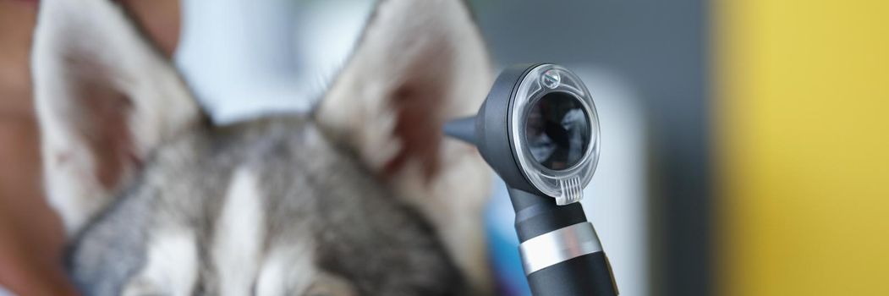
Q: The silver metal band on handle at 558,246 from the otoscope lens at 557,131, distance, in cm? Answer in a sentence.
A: The estimated distance from the otoscope lens at 557,131 to the silver metal band on handle at 558,246 is 2.9 cm.
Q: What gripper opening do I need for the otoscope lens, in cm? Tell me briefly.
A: The breadth of the otoscope lens is about 2.0 cm.
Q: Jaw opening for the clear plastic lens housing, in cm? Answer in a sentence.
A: The real width of the clear plastic lens housing is roughly 2.2 cm.
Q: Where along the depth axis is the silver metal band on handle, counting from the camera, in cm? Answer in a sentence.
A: The depth at the silver metal band on handle is 24.2 cm.
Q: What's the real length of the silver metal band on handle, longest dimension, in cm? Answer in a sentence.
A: The estimated length of the silver metal band on handle is 2.0 cm.
